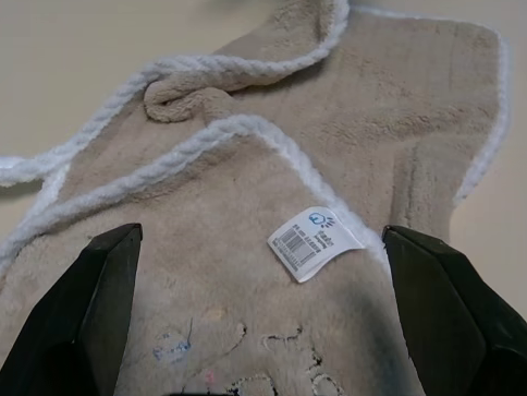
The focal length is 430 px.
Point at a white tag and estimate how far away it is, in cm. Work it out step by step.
Position in the image: (315, 241)
Edge pixels: (284, 265), (340, 224)
Apparent span = √((340 - 284)² + (265 - 224)²) = 69 px
True span ≈ 2.8 cm
Depth = focal length × true span / apparent span = 430 × 2.8 / 69 = 17.4 cm
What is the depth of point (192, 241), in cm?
17.8
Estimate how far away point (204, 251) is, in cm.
17.5
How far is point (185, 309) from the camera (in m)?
0.157
